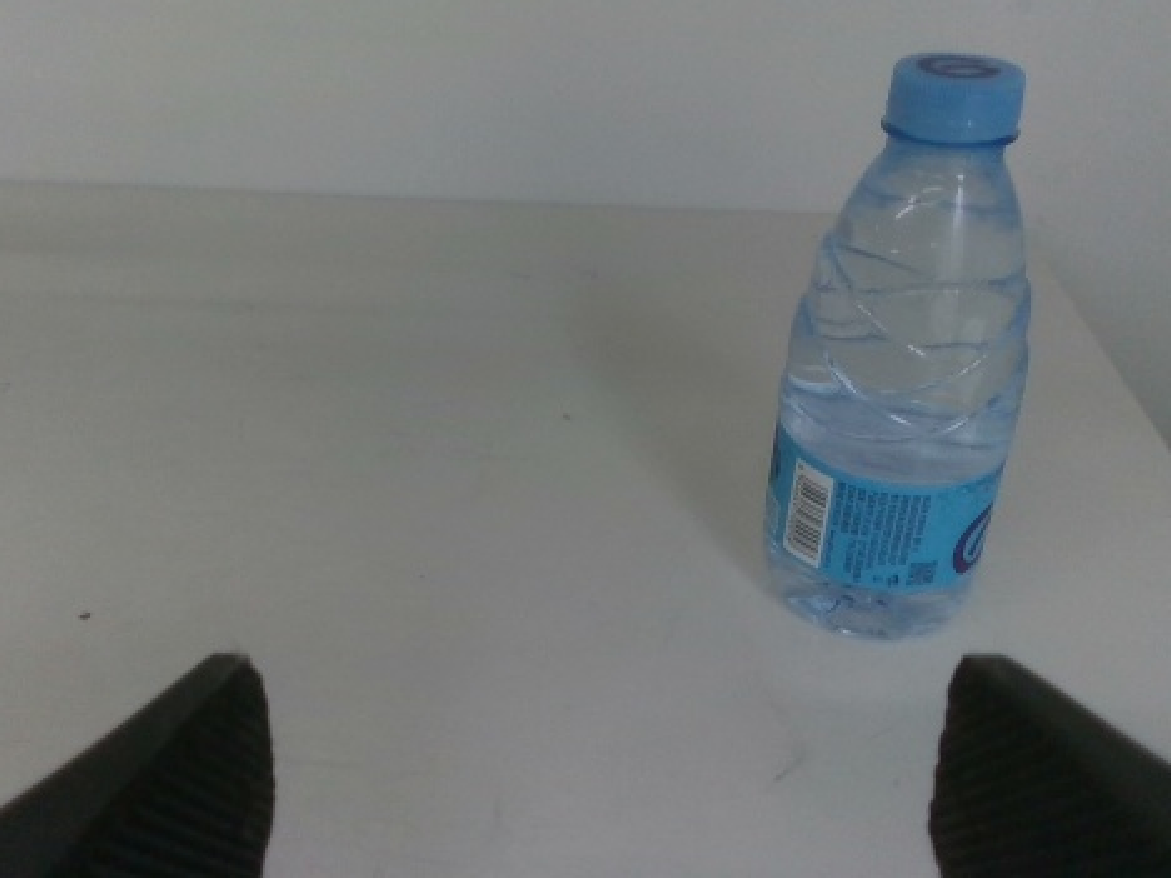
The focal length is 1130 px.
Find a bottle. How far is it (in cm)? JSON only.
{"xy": [909, 331], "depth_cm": 29.1}
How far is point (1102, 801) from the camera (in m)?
0.087
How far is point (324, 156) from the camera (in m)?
0.626
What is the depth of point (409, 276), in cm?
55.2
